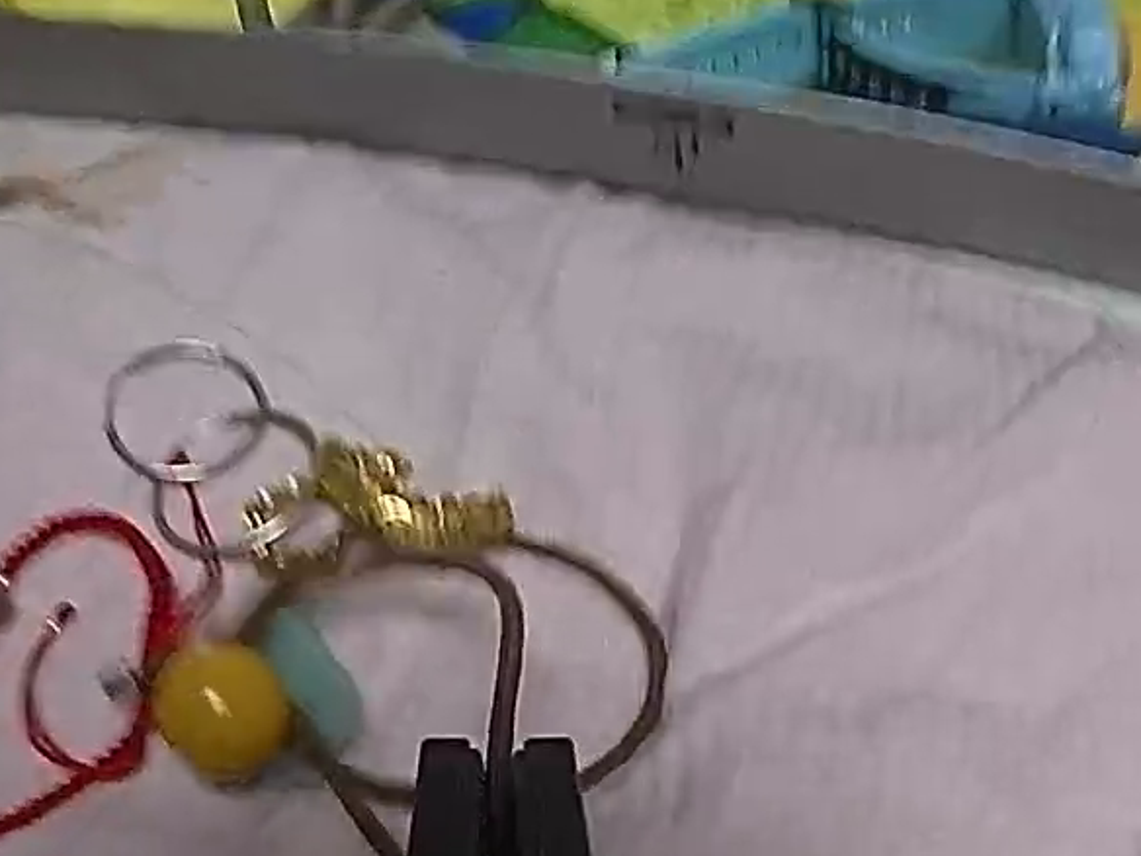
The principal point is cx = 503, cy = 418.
(1) Suppose the camera sits at the origin with axes x right, y down, z forward. Where, in m, is the yellow bead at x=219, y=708?
Solution: (-0.036, 0.033, 0.158)
